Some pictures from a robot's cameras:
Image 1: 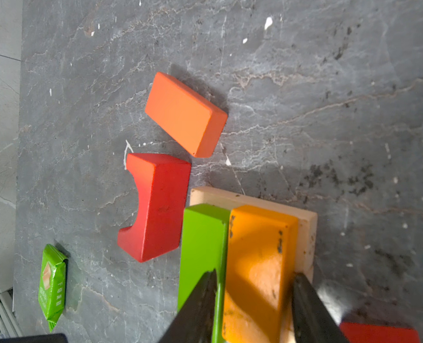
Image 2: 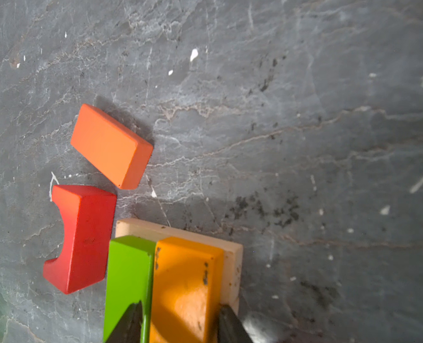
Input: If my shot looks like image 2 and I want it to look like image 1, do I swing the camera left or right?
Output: left
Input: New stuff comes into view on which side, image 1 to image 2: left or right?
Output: right
